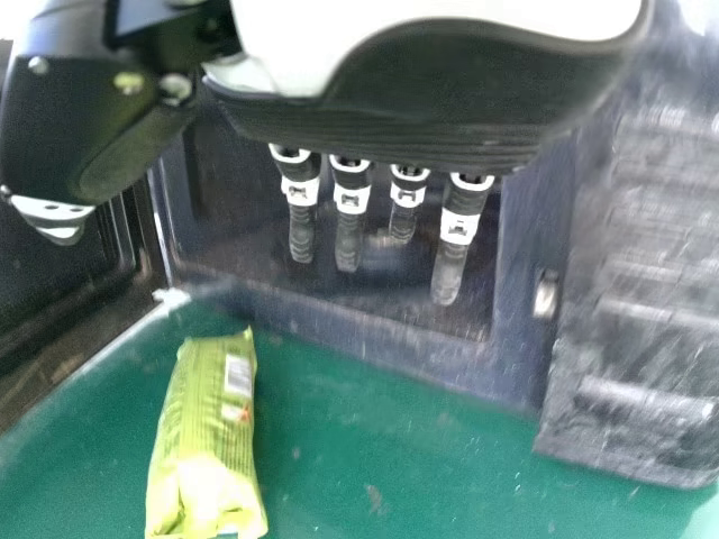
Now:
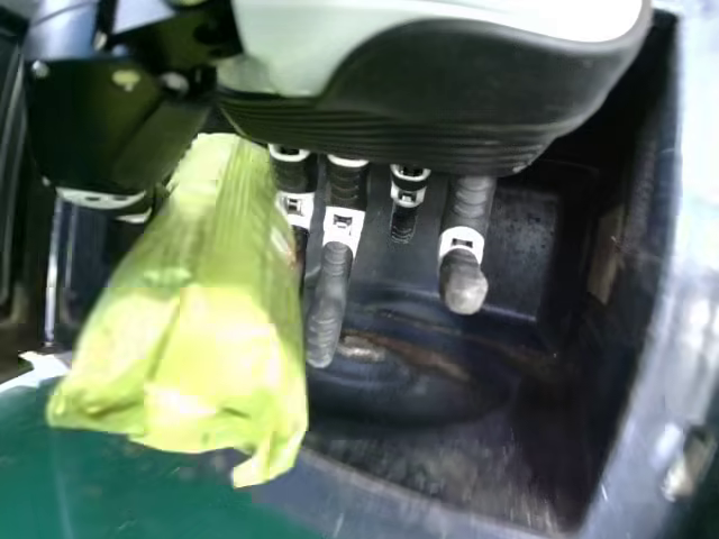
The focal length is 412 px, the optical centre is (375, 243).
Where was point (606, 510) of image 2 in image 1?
[501, 327]
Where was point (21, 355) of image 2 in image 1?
[154, 293]
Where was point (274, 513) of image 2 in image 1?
[329, 351]
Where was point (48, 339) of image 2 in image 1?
[169, 278]
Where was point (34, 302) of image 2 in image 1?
[153, 255]
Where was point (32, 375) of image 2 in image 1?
[163, 306]
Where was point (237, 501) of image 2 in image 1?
[307, 348]
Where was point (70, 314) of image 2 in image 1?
[180, 257]
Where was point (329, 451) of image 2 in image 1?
[352, 305]
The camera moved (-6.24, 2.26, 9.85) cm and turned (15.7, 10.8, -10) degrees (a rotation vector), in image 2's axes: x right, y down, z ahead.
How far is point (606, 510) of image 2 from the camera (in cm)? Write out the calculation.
Same point in image 1: (501, 327)
Lens distortion: too large to triangulate
Depth ~ 10.5 cm
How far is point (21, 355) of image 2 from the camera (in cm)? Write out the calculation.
Same point in image 1: (154, 293)
Lens distortion: too large to triangulate
Depth ~ 19.9 cm
